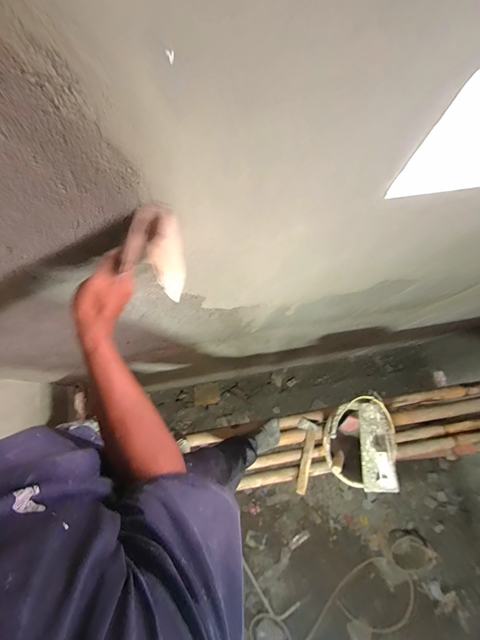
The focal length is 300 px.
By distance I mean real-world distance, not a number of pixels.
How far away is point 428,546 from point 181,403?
190.4 cm

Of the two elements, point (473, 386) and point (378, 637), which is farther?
point (378, 637)

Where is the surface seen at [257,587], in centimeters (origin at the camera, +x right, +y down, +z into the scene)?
(11.9, 185.8, 206.4)

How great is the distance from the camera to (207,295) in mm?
699

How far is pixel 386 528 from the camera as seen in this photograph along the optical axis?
208.1 cm

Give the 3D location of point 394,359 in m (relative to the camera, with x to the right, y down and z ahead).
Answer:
(1.325, 0.340, 2.549)

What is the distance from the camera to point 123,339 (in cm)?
90.5

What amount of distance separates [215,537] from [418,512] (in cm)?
245.0

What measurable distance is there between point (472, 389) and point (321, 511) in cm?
148.3

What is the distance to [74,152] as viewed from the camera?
295 millimetres

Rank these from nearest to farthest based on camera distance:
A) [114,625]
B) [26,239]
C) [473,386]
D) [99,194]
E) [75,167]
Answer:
[114,625]
[75,167]
[99,194]
[26,239]
[473,386]

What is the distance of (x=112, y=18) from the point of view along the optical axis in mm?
209

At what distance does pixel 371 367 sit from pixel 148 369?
1888mm

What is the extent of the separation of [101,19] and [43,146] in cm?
12.6

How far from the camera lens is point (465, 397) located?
1171 millimetres

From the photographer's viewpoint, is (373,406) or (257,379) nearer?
(373,406)

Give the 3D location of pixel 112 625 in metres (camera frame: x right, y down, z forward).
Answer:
(-0.073, 0.176, 0.171)

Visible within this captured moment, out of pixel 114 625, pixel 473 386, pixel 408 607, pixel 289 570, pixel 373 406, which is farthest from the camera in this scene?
pixel 289 570

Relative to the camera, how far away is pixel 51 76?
9.08 inches

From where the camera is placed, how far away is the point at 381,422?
3.346 ft

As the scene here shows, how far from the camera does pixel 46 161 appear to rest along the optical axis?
0.298 meters

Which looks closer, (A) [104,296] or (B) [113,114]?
(B) [113,114]

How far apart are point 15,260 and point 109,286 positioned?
174 mm
